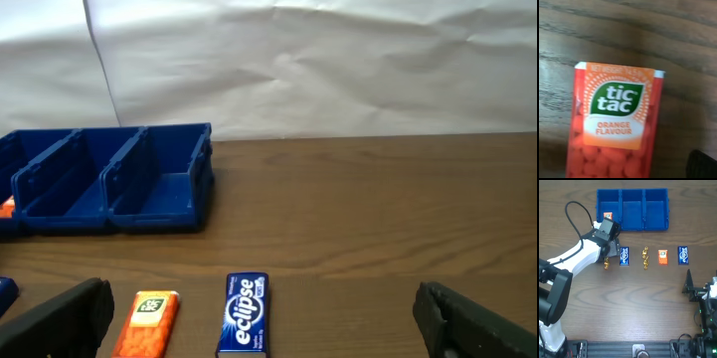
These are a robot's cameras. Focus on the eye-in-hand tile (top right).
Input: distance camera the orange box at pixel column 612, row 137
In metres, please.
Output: approx. 0.094 metres
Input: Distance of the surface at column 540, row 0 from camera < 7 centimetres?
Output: no
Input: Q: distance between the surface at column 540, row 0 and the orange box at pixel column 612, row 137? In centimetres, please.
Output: approx. 7.3 centimetres
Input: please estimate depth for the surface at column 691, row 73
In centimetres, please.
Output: approx. 11.4 centimetres
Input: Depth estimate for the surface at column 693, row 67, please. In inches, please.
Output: approx. 4.5 inches
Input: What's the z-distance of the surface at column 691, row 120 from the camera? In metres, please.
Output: approx. 0.117 metres
